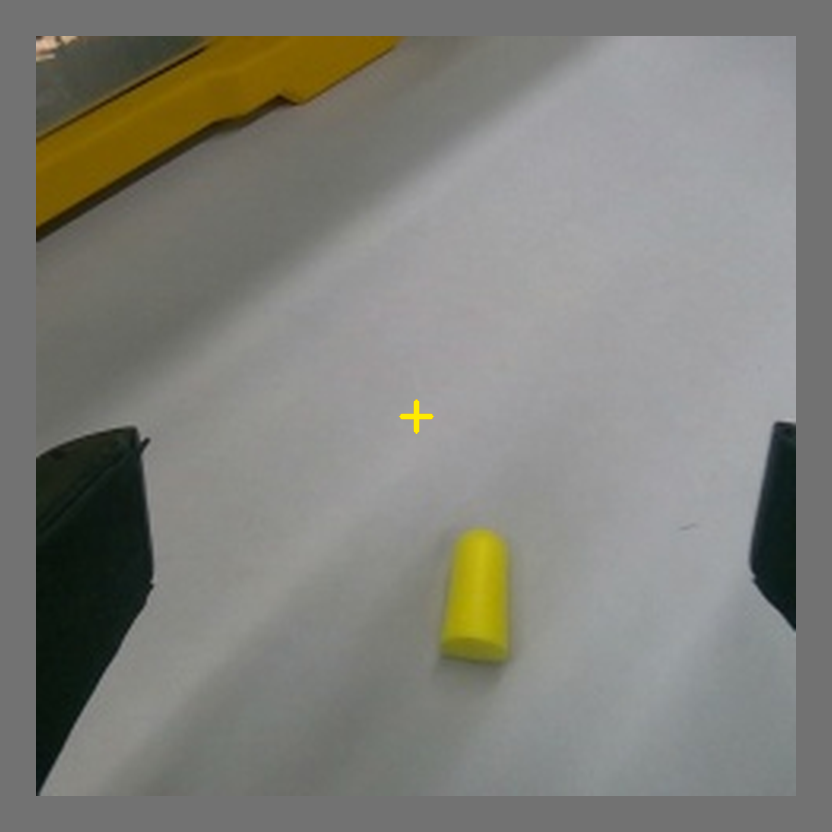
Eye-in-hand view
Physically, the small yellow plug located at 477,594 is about 25 mm in length.
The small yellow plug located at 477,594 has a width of 12 mm.
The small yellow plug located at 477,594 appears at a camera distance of 130 mm.
